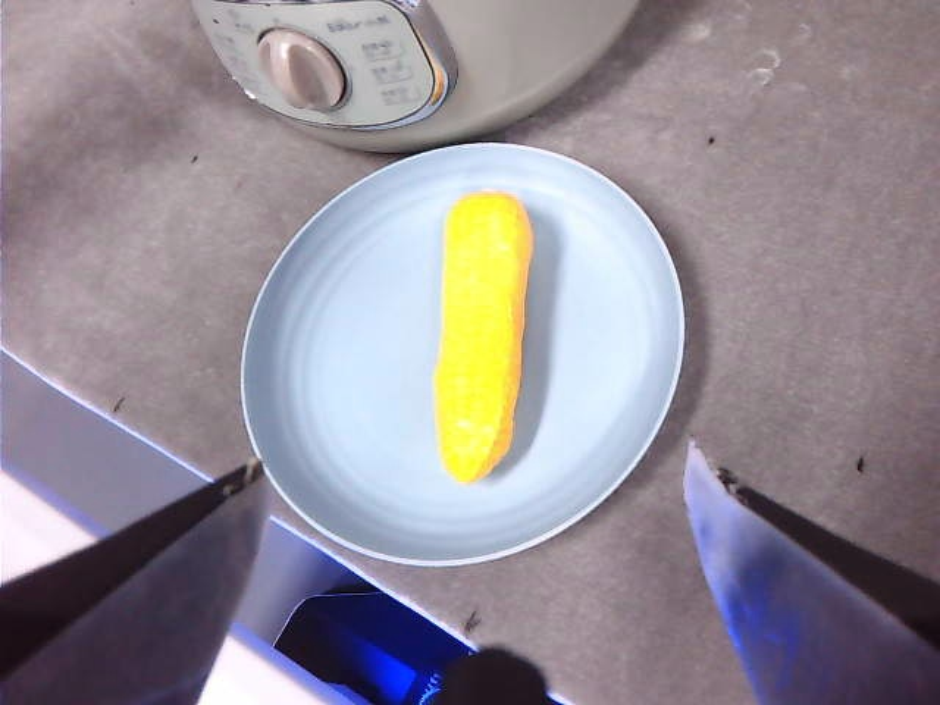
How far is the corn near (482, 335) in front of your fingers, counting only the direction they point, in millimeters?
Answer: approx. 143 mm
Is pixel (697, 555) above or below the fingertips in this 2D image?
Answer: below
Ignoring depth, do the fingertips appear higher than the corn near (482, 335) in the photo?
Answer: no
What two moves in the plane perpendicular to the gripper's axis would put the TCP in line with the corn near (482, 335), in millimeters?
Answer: 1 mm to the right and 21 mm down
